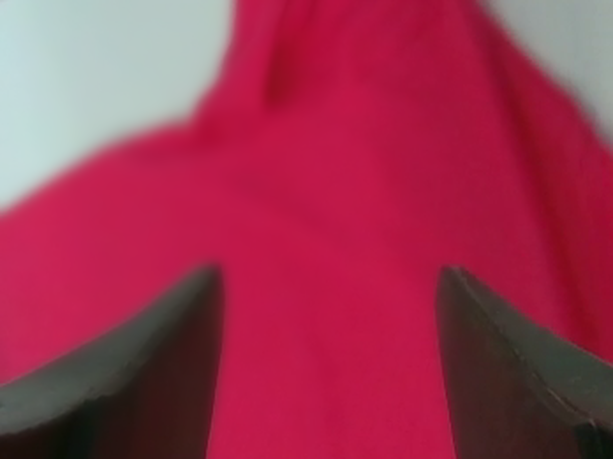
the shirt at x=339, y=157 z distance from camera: 416 mm
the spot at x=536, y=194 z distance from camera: 346 mm
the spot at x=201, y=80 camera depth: 470 mm
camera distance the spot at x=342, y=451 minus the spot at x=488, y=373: 322 mm
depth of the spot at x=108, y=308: 537 mm
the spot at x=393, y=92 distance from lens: 391 mm
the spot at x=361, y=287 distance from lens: 414 mm
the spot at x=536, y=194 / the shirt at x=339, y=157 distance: 125 mm
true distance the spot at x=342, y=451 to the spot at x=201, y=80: 269 mm
